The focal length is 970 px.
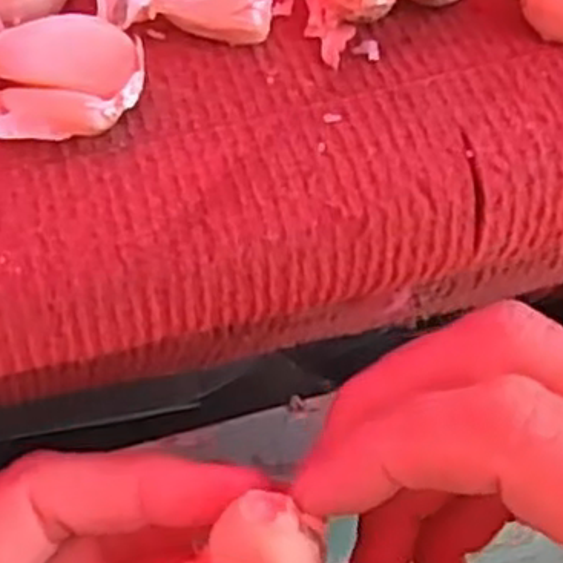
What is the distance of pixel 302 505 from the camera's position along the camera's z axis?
0.189 meters

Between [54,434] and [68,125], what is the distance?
49.3 centimetres

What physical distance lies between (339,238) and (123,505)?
0.070 meters

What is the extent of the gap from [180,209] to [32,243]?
0.094 feet

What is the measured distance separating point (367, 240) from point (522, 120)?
0.042 meters

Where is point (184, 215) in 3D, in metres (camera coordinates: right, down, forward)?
(-0.019, -0.013, 0.186)

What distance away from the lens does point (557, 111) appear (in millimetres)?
205

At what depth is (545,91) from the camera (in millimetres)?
208

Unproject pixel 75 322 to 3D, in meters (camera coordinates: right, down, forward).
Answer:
(-0.039, 0.008, 0.185)

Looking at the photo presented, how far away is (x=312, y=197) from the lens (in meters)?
0.191

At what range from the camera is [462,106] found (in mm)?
205

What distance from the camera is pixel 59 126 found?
0.184 meters

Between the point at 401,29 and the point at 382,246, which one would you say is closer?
the point at 382,246

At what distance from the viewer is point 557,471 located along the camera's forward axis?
16.2 centimetres

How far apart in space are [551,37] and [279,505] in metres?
0.116

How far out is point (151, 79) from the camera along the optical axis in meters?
0.205

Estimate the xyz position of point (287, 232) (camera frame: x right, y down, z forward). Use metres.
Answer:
(0.001, -0.010, 0.190)

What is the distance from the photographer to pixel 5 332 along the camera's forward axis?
182mm

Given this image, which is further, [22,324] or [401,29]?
[401,29]

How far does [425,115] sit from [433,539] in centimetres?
9.4
